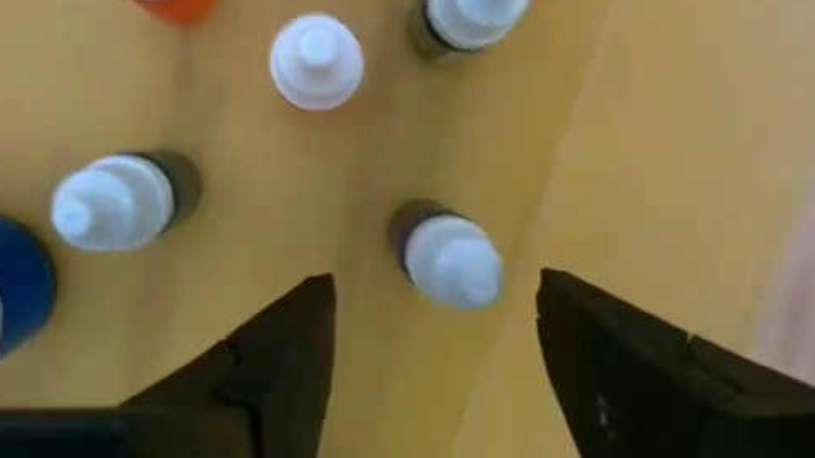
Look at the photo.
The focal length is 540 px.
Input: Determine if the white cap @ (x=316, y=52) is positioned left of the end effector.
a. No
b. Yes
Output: b. Yes
